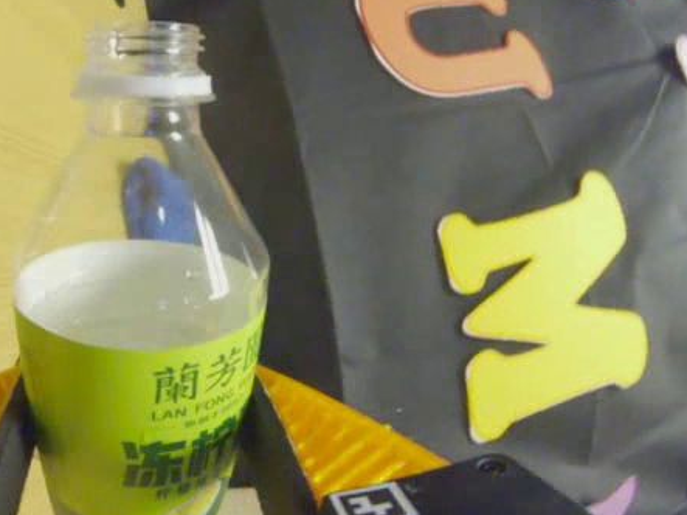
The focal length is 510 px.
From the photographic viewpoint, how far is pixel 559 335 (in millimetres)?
659

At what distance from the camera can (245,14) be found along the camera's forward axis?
2.235 feet

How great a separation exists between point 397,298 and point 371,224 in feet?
0.378

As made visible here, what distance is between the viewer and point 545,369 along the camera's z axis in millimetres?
651

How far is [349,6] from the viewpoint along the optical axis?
0.706 m

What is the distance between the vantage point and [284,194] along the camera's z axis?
0.688 m

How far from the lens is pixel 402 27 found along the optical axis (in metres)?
0.716

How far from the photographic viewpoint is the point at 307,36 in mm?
697

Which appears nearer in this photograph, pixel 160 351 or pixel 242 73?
pixel 160 351

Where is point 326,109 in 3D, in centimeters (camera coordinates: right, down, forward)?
(-1.6, -23.3, 69.7)

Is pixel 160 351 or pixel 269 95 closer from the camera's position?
pixel 160 351

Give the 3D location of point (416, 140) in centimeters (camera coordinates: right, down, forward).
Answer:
(10.9, -17.8, 70.2)

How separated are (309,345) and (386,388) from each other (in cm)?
12.3

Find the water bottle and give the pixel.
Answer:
[138, 328]

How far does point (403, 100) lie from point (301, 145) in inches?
6.64

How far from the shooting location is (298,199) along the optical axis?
0.687 m

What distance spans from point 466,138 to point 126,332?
2.245ft
